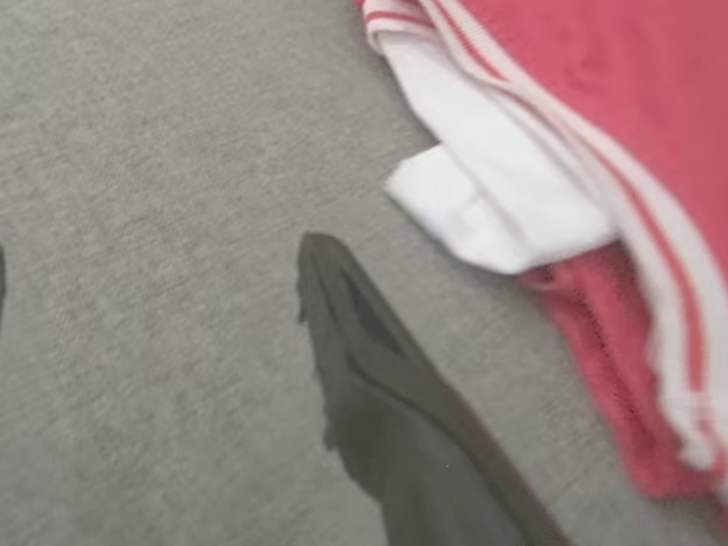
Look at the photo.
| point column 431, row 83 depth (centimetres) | 21.0 |
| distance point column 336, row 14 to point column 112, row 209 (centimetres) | 11.9 |
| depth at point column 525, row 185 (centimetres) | 18.8 |
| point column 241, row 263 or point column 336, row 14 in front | point column 241, row 263 |
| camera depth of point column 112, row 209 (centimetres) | 15.1 |
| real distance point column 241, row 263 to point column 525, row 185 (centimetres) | 7.1 |
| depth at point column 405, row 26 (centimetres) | 21.7 |
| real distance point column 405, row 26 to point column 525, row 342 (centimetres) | 9.5 |
